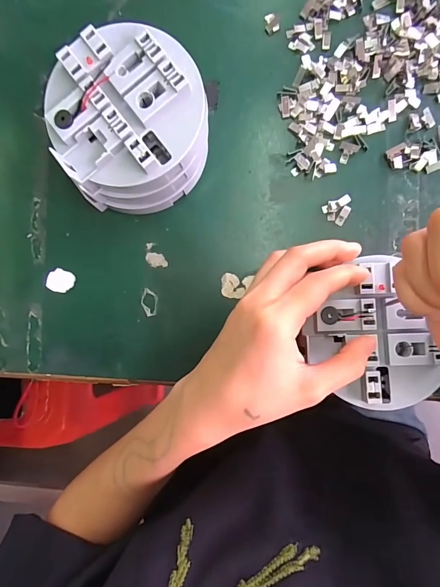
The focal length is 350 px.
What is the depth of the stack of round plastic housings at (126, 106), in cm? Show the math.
Edge pixels: (126, 22), (126, 213)
Real size ~ 13.2 cm
Size in pixels = 213 - 22 = 191 px
Distance = focal length * real size / size in pixels = 350 * 13.2 / 191 = 24.2 cm
